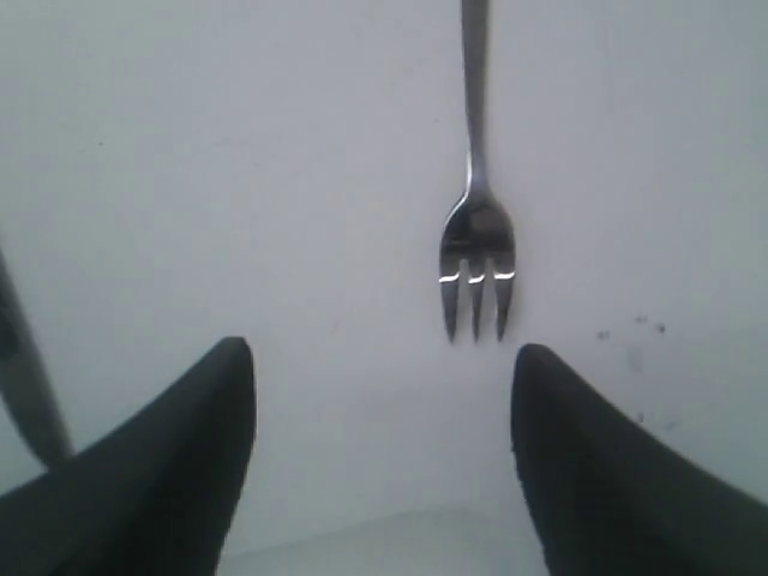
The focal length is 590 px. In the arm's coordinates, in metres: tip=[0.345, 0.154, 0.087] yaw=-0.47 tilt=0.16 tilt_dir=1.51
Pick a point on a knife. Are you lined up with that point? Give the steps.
Knife: pixel (25, 384)
Spot straight below the gripper: (393, 301)
Offset right in the picture ≈ -0.133 m
Offset up in the picture ≈ -0.035 m
Picture right, in the arm's axes = (cos(yaw), sin(yaw)) = (cos(-0.47), sin(-0.47)) = (0.892, -0.453)
Picture up, in the arm's axes = (-sin(yaw), cos(yaw)) = (0.453, 0.892)
Move = offset right × picture right + offset up × picture up = -0.133 × (0.892, -0.453) + (-0.035) × (0.453, 0.892) = (-0.134, 0.029) m
Target = tip + move = (0.345, 0.154) + (-0.134, 0.029) = (0.211, 0.183) m
Distance to move = √((-0.134)² + 0.029²) = 0.137 m
Lined up (within 0.02 m)? 0.137 ≥ 0.02, so no
